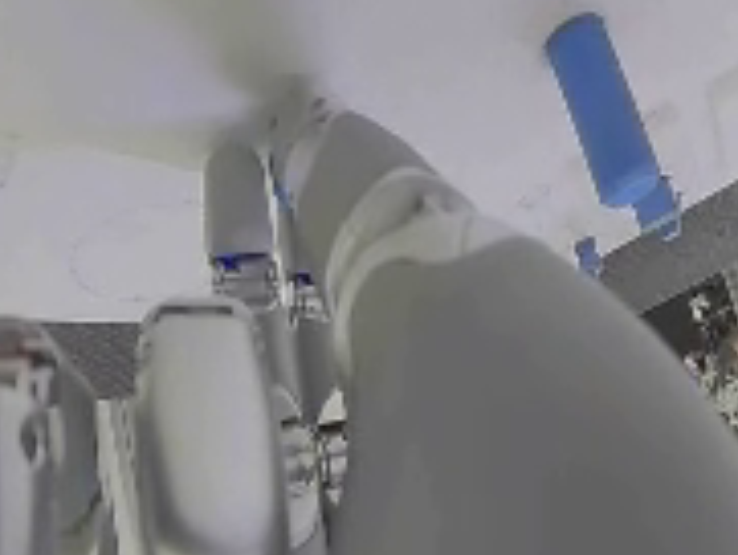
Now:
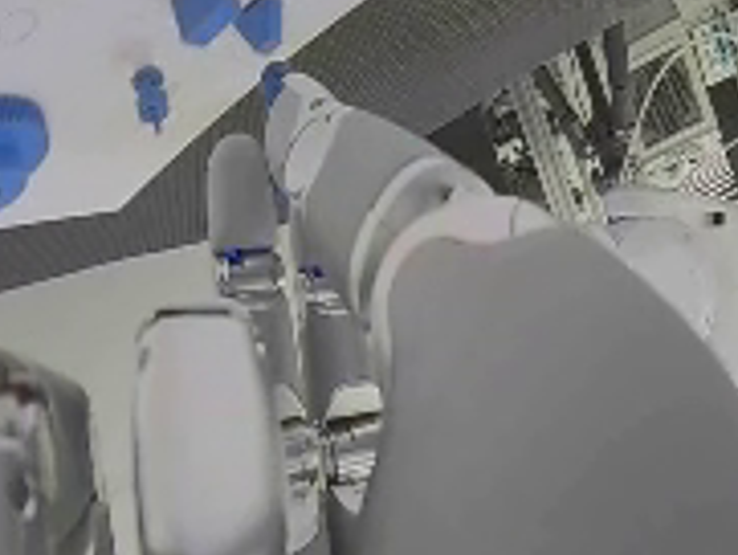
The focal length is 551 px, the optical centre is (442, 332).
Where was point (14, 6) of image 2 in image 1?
[546, 179]
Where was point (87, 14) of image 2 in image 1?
[575, 192]
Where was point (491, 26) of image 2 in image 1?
out of view
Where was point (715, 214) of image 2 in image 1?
out of view
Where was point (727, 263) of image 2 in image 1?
out of view
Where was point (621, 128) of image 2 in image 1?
out of view
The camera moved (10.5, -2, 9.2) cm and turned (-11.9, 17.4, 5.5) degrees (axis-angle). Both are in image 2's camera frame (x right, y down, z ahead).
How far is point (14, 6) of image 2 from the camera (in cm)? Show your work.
In image 1: (546, 179)
Lens distortion: too large to triangulate
Depth by eye ≈ 13.4 cm
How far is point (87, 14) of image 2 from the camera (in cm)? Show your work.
In image 1: (575, 192)
Lens distortion: too large to triangulate
Depth by eye ≈ 16.1 cm
